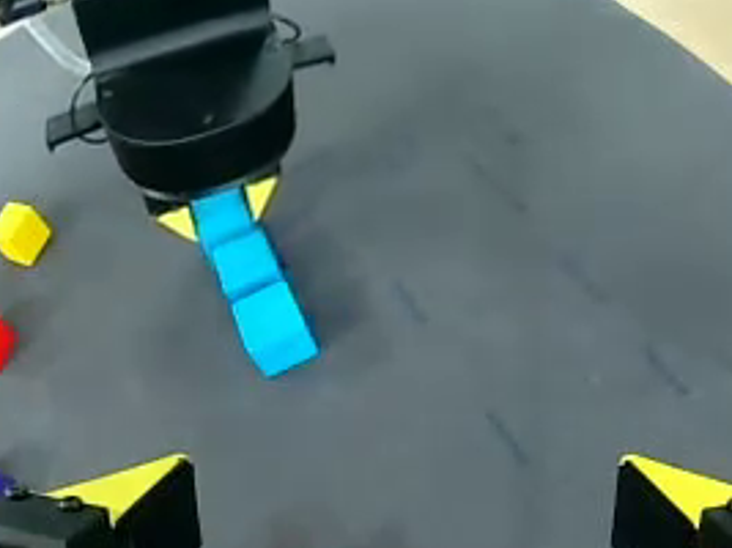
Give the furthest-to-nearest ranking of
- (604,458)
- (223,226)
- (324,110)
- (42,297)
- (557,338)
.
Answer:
1. (324,110)
2. (42,297)
3. (223,226)
4. (557,338)
5. (604,458)

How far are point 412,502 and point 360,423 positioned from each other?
4.6 cm

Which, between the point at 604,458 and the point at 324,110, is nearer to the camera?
the point at 604,458

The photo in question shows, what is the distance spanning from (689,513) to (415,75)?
0.377 meters

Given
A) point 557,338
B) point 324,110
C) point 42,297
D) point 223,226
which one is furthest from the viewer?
point 324,110

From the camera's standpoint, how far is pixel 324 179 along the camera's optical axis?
36.0cm

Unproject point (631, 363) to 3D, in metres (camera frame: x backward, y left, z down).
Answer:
(-0.260, -0.129, 0.044)

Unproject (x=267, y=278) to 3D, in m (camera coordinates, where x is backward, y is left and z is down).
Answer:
(-0.289, 0.050, 0.002)

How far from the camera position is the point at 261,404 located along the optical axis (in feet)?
0.925

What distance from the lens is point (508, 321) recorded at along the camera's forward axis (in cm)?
28.4

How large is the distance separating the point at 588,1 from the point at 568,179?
219 millimetres

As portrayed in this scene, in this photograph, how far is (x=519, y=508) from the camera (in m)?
0.233

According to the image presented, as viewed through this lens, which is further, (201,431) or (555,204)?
(555,204)

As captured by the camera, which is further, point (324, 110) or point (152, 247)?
point (324, 110)

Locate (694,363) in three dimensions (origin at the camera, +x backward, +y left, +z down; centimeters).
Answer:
(-25.2, -16.2, 4.5)

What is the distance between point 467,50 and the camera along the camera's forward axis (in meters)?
0.413

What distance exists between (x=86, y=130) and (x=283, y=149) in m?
0.101

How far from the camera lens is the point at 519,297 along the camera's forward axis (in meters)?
0.291

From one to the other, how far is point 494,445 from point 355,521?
7.2 centimetres

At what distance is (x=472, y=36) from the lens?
42.1 cm

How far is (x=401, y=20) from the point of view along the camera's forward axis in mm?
449

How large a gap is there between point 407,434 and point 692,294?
16.6cm

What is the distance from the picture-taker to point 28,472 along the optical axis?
10.95 inches
